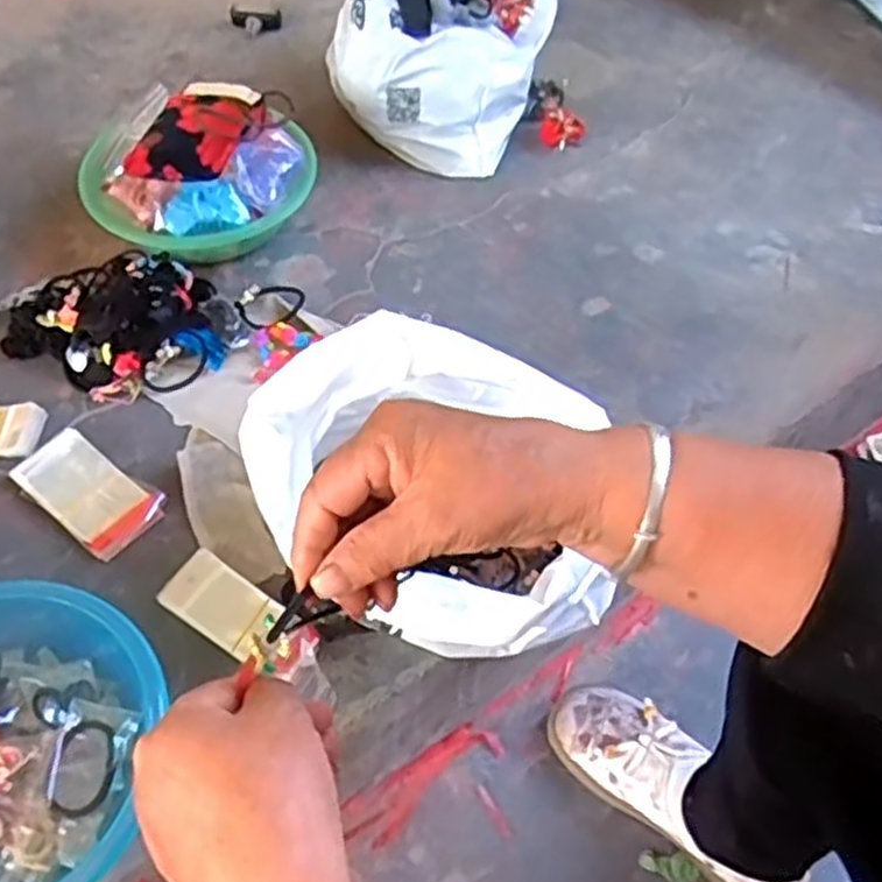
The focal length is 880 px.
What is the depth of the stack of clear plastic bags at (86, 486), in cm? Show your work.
Endpoints: (42, 445), (140, 536)
True span ≈ 11.4 cm
Span in the image = √((140 - 42)² + (536 - 445)²) = 134 px
Distance from the camera = focal length · true span / span in the image = 880 · 11.4 / 134 = 74.9 cm
